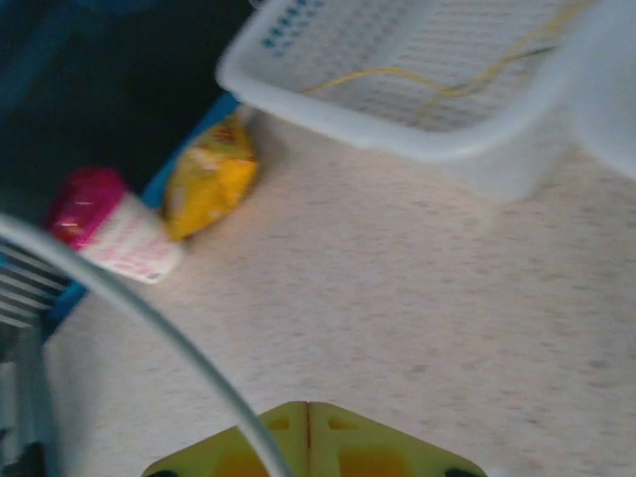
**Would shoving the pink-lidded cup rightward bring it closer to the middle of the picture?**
Yes

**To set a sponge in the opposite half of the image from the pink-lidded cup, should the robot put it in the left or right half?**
Right

